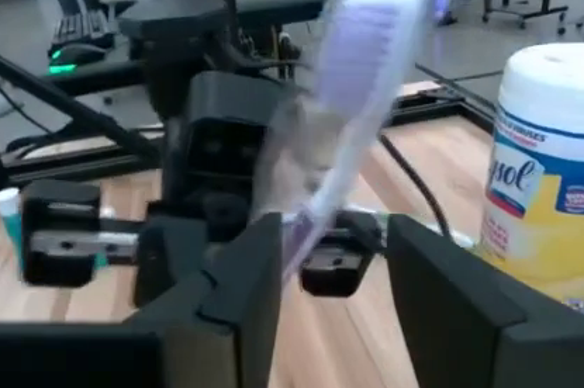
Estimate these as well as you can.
How far away from the fingertips is the wrapped brush @ (355,68)? Measure in inches. Format: JSON
Answer:
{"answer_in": 1.5}
